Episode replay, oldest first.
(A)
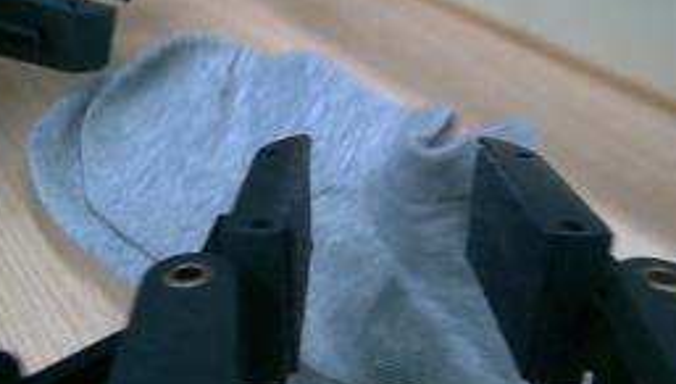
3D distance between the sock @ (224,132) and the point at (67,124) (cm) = 5.4
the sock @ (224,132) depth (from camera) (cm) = 17.9
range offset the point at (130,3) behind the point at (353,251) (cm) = 10.5
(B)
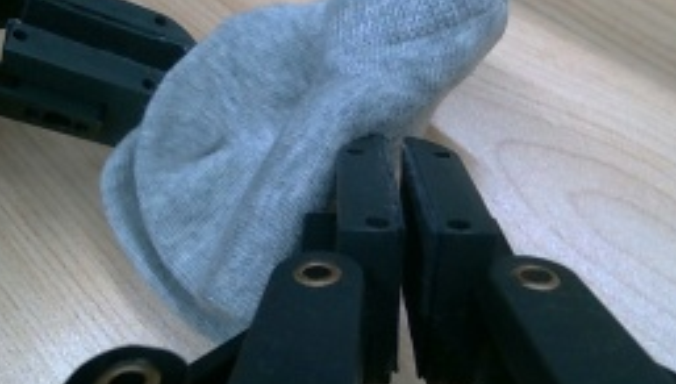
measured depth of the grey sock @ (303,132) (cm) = 9.1
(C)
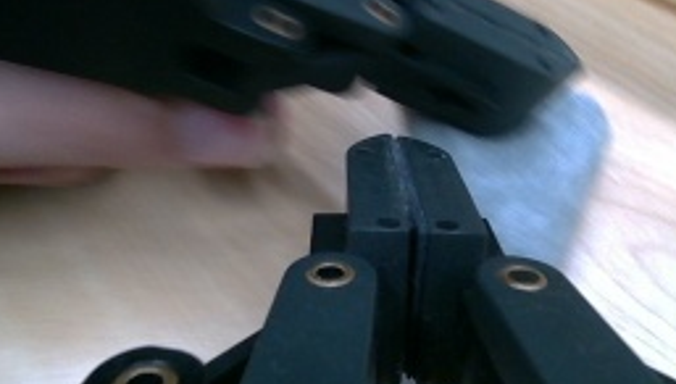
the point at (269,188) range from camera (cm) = 16.2
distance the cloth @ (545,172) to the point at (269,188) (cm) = 8.2
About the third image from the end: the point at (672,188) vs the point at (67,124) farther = point at (67,124)
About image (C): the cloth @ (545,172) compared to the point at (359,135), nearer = cloth @ (545,172)
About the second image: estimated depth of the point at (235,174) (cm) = 10.0
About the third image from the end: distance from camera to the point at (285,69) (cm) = 18.7
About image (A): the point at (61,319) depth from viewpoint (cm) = 15.6
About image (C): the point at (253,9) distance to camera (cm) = 9.3
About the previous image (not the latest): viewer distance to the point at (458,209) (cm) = 7.6
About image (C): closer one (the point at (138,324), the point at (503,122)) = point at (503,122)
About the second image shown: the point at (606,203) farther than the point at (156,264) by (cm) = 2.5
